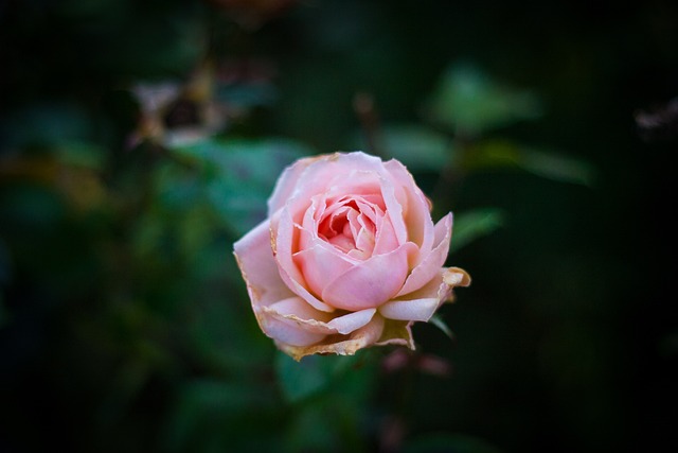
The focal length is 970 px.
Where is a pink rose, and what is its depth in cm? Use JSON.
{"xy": [346, 256], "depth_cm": 28.7}
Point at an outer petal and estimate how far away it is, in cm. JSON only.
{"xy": [306, 321], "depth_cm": 28.3}
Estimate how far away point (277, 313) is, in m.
0.29
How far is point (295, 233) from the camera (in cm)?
29.9
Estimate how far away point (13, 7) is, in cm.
41.4
